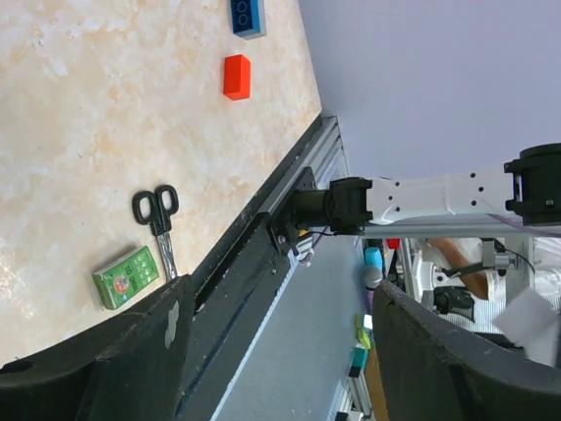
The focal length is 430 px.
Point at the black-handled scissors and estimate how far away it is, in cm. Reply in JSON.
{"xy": [160, 199], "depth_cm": 43.8}
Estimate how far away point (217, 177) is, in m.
0.54
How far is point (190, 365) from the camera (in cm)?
48.1
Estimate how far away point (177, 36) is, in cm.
47.1
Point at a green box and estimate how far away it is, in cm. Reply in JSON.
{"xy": [126, 275], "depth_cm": 37.7}
